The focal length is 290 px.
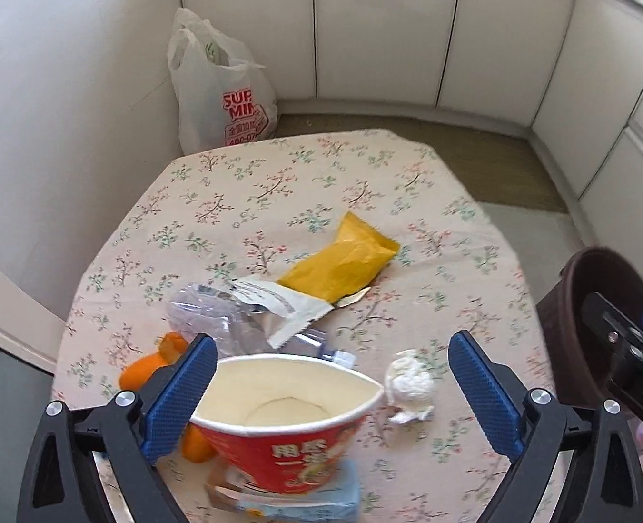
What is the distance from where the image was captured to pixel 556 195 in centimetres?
73.1

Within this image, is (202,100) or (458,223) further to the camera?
(202,100)

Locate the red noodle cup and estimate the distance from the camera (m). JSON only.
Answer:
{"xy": [286, 436], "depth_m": 0.147}

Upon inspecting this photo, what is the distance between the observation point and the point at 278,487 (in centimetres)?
16.7

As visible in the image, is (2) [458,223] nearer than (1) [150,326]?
No

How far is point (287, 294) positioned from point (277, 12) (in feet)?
2.623

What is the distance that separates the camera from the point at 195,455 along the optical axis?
0.652 ft

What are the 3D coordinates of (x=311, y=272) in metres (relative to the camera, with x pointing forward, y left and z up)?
(0.293, 0.010, -0.011)

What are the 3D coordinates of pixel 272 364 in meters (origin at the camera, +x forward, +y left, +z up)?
(0.193, 0.034, -0.071)

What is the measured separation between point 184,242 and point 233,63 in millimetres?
570

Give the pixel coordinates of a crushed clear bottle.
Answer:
(224,317)

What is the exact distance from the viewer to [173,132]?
70.6cm

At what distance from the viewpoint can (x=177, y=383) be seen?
7.8cm

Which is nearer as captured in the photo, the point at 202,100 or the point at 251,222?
the point at 251,222

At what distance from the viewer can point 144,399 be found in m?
0.067

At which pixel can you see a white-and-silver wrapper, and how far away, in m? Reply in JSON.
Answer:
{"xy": [281, 307], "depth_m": 0.240}

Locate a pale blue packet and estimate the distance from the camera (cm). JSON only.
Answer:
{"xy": [310, 505], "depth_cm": 15.8}

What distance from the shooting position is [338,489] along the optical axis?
0.171 metres

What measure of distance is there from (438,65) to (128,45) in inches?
33.73

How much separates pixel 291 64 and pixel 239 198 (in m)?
0.625

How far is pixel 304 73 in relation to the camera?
77.2cm
